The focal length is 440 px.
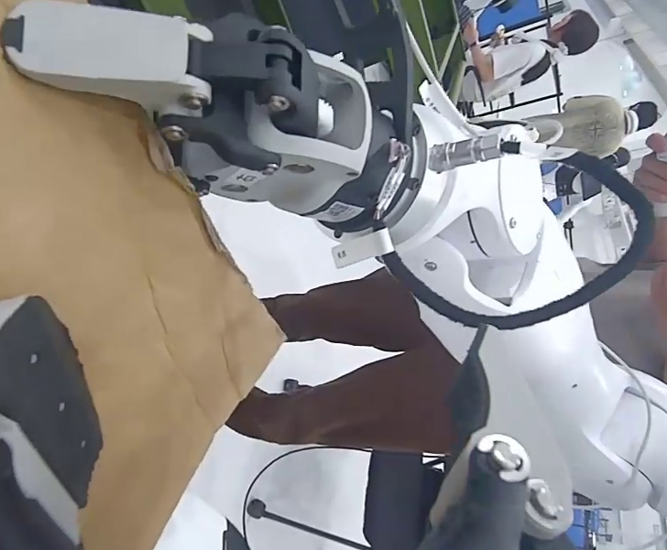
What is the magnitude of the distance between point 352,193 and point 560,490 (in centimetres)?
13.5

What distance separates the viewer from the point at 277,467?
1.484 m

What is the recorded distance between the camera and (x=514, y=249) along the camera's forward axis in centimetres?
26.2

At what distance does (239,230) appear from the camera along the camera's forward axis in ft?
4.941

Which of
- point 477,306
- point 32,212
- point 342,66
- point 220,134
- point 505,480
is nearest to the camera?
point 505,480

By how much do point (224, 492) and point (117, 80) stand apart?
53.28 inches

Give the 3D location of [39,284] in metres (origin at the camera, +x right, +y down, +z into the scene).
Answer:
(-0.080, 0.002, 0.108)

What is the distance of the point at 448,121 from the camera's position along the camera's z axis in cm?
23.5

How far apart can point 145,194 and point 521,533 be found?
0.136 metres

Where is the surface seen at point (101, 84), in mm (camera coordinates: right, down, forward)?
(-63, -53, 114)

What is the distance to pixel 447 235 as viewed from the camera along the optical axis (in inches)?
10.07

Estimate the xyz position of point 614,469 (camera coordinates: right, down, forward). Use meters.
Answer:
(0.245, 0.169, 0.402)

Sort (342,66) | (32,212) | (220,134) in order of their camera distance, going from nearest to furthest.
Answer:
(32,212)
(220,134)
(342,66)

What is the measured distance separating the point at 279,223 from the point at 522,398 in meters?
1.687

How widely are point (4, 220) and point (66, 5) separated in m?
0.059

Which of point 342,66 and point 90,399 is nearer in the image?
point 90,399

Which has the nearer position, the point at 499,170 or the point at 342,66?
the point at 342,66

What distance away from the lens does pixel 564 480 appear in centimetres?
8.6

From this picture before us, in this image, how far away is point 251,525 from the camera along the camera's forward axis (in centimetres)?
130.8

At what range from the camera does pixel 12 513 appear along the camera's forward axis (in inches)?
2.28

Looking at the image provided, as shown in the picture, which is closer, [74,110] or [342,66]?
[74,110]

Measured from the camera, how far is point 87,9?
0.362ft

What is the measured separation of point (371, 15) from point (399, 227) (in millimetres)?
99
